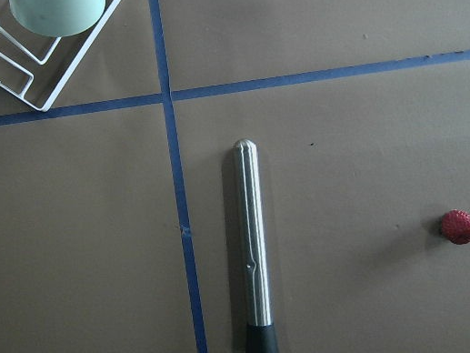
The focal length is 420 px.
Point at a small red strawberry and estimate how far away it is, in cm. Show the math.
Location: (455, 223)
Edges: (455, 210), (455, 243)
Size in the image = 243 - 210 = 33 px
Real size ≈ 3.0 cm
Distance from the camera = focal length · real size / size in the image = 420 · 3.0 / 33 = 38.2 cm
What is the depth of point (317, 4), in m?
0.424
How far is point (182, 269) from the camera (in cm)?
41.1
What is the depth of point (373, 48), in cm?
42.1
